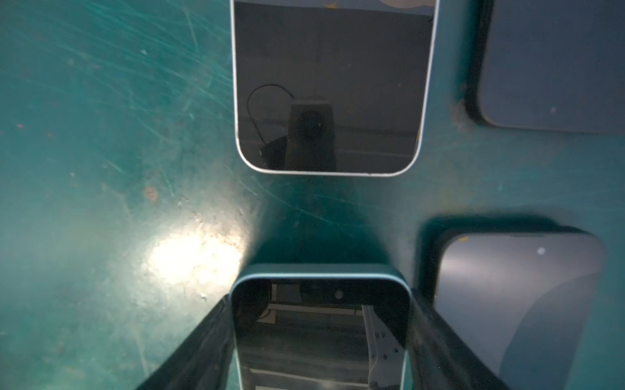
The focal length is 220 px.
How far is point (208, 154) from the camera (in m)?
0.091
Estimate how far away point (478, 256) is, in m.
0.096
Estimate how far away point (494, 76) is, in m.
0.084
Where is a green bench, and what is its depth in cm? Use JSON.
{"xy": [101, 169], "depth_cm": 9.1}
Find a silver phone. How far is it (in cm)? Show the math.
Location: (333, 84)
Edge pixels: (234, 85), (425, 99)
Span in pixels = √((425 - 234)² + (99 - 85)²) = 192 px
True span ≈ 7.5 cm
Depth = focal length × true span / span in pixels = 220 × 7.5 / 192 = 8.6 cm
